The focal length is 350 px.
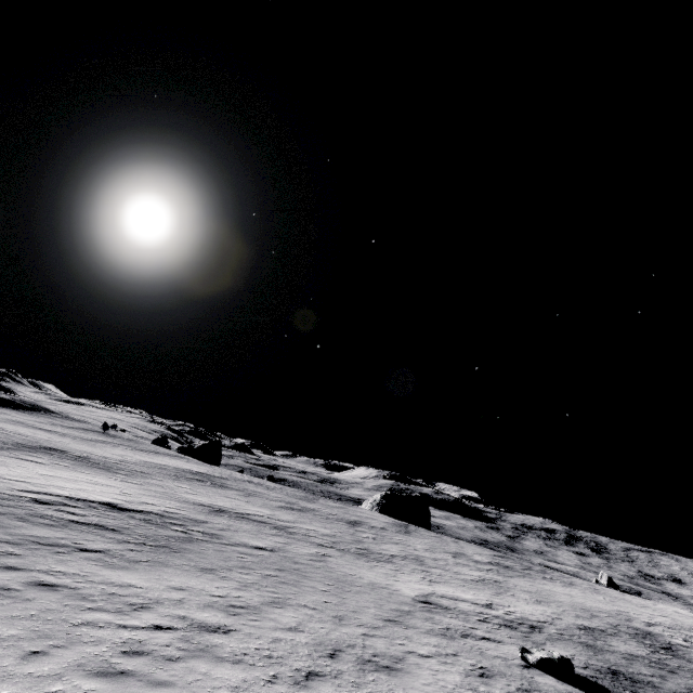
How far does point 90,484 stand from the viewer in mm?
22094

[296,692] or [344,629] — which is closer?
[296,692]

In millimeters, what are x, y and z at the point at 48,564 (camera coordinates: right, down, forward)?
(-7681, 5618, 8922)

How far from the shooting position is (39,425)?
178 ft

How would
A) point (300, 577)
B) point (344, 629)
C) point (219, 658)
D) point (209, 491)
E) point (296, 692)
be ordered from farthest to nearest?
1. point (209, 491)
2. point (300, 577)
3. point (344, 629)
4. point (219, 658)
5. point (296, 692)

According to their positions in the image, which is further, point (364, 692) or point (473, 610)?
point (473, 610)

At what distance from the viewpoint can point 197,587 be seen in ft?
33.2

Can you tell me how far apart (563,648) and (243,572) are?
43.7ft

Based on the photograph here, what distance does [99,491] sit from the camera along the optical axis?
20656 millimetres

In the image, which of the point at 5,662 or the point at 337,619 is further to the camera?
the point at 337,619

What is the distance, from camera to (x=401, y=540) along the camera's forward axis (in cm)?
3581

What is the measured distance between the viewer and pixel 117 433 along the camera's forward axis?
75250 mm

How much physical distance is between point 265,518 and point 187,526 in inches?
428

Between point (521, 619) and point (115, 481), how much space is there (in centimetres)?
2778

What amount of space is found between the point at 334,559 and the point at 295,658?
12.9 metres

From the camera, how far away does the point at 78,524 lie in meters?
13.1

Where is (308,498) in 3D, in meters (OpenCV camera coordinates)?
(-5.97, 23.61, 53.78)

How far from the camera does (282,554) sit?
17.1 metres

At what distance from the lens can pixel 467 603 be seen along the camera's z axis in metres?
17.4

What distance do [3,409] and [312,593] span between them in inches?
3100

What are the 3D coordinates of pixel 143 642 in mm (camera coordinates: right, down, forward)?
(-3834, 5592, 6543)

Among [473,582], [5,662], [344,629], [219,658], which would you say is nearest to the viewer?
[5,662]

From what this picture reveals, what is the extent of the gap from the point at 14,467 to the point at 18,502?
10782 mm
